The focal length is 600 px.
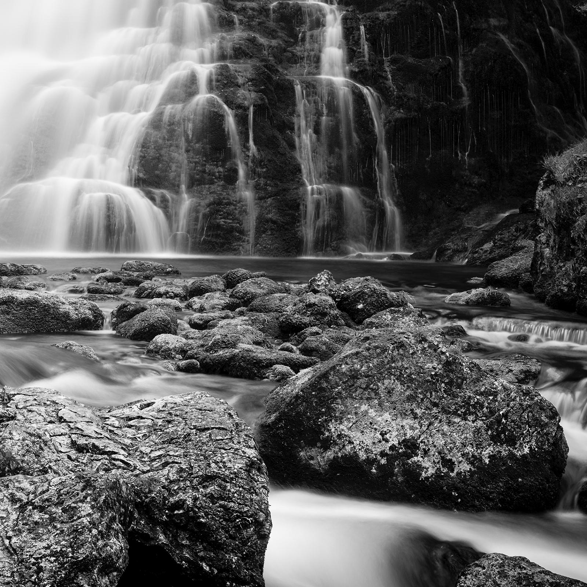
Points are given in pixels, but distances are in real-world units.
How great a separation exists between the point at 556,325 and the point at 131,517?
7.70 meters

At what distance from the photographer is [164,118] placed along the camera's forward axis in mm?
26656

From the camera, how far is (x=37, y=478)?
2.52 metres

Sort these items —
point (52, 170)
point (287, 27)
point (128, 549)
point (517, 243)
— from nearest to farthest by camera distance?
point (128, 549), point (517, 243), point (52, 170), point (287, 27)

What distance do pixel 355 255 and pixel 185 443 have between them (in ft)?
75.6

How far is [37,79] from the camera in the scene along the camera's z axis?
31.0 m

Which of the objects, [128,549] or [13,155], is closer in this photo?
[128,549]

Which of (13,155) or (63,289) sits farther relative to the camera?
(13,155)

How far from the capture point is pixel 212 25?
105 feet

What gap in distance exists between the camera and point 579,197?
35.6 feet

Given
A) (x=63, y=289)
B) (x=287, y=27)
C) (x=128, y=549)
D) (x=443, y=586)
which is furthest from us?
(x=287, y=27)

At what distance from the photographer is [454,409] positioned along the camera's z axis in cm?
390

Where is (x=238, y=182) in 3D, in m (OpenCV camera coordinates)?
(-2.44, -4.92, 26.72)

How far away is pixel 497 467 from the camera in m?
3.75

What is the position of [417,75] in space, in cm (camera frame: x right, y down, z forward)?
(644, -1136, 3144)

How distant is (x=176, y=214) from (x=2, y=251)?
6879 millimetres

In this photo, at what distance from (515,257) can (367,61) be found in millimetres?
19978

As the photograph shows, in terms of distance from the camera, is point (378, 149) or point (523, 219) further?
point (378, 149)

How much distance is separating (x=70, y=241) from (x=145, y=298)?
40.0ft

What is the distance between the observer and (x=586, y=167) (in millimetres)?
11055

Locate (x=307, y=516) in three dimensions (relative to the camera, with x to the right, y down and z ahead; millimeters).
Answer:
(88, 1353, 3676)

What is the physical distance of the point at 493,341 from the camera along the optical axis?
8766 millimetres

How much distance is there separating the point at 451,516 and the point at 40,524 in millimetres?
2418
